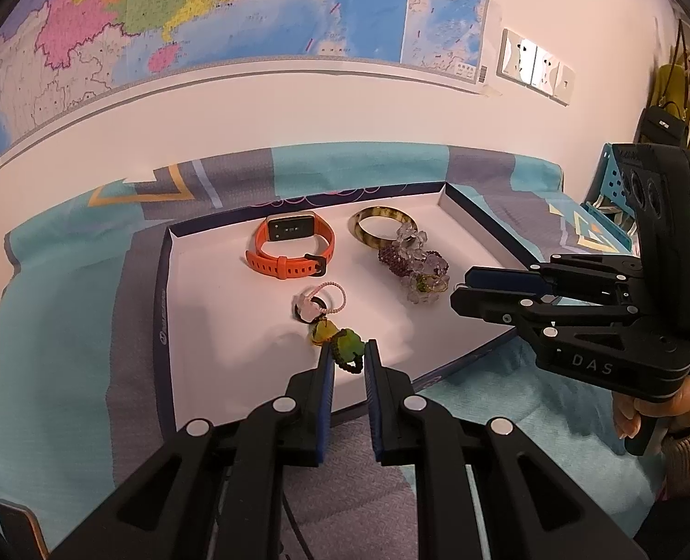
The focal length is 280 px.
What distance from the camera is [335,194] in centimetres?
26.1

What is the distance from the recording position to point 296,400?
0.085m

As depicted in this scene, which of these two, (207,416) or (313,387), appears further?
(207,416)

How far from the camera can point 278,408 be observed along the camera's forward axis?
7.7 cm

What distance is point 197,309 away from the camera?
7.36 inches

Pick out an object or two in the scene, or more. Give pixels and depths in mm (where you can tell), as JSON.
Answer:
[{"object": "green pendant", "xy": [350, 342], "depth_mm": 129}, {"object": "yellow pendant", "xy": [321, 333]}, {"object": "pink charm", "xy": [315, 303], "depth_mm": 195}, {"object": "orange smartwatch", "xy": [294, 248], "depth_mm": 242}, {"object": "tortoiseshell bangle", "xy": [381, 227]}, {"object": "shallow white tray", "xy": [215, 331], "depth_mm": 177}]

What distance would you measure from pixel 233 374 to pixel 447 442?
0.135m

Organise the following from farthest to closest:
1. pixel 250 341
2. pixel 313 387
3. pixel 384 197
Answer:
pixel 384 197 → pixel 250 341 → pixel 313 387

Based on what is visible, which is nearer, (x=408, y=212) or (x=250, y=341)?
(x=250, y=341)

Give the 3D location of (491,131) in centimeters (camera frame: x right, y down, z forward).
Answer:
(24.9, -25.2, 38.8)

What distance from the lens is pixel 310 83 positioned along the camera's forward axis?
0.876 ft

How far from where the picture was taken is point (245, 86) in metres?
0.245

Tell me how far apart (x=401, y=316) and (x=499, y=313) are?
0.077 m

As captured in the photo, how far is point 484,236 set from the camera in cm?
27.0

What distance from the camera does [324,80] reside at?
269 mm

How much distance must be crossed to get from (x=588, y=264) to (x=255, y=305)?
236mm

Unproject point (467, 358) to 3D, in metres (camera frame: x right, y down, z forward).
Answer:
(0.071, 0.046, 0.150)

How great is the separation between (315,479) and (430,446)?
0.307ft
